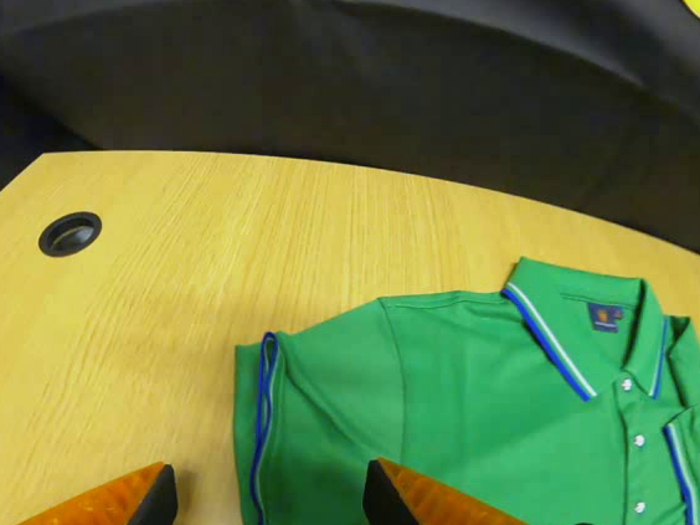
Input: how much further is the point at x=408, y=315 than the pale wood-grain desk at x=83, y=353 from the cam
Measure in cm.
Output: About 5.7 centimeters.
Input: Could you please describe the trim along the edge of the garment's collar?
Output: The collar edge is trimmed with blue and white stripes.
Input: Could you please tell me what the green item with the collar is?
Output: A polo shirt
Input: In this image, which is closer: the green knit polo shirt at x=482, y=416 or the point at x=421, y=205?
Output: The green knit polo shirt at x=482, y=416.
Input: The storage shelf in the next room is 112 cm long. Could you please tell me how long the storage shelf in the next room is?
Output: The storage shelf in the next room is 112 cm long.
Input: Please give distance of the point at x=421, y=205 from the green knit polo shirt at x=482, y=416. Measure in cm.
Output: About 20.5 centimeters.
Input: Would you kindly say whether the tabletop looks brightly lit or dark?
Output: The tabletop looks brightly lit.
